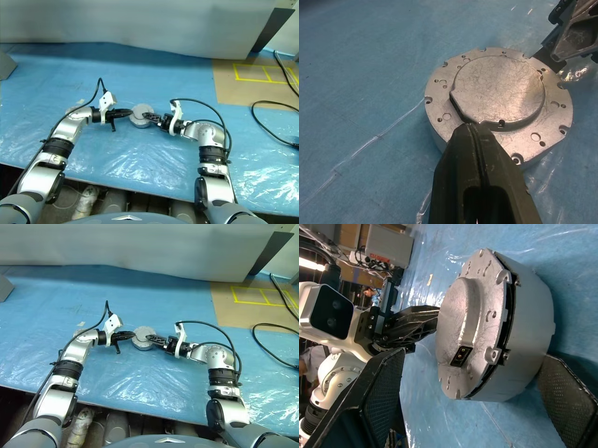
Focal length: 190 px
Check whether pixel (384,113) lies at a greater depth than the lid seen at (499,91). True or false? true
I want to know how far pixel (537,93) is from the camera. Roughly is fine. 116 millimetres
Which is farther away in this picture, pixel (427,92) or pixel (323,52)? pixel (323,52)
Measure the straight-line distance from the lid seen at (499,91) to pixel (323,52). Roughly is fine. 225 millimetres
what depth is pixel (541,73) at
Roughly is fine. 130 millimetres
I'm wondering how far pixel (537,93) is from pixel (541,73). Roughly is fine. 23 millimetres
